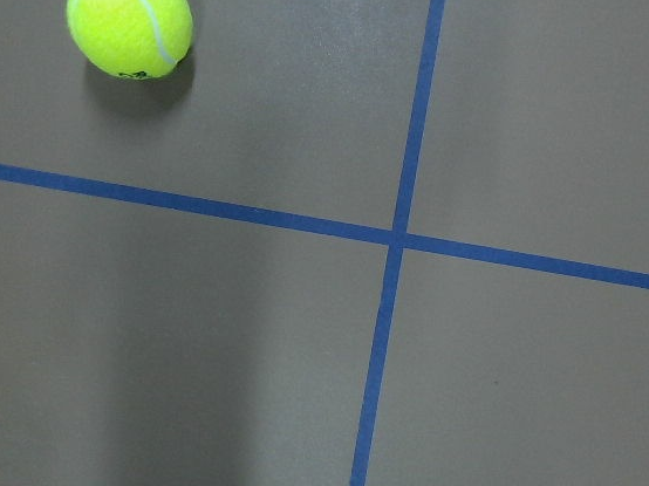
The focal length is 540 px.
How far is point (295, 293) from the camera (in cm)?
35.9
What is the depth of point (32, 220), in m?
0.349
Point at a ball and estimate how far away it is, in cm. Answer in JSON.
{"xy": [129, 20], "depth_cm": 29.6}
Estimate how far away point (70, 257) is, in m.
0.350
